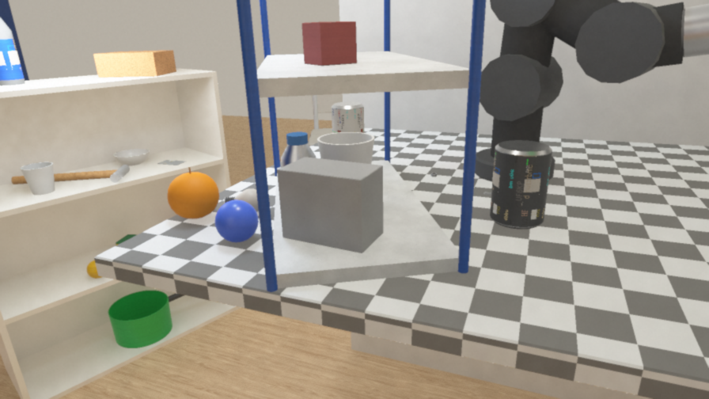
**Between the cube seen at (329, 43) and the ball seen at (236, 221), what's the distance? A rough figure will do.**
10 inches

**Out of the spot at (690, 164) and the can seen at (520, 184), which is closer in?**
the can seen at (520, 184)

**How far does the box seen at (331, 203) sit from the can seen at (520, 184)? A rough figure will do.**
10 inches

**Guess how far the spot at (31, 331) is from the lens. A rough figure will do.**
62 inches

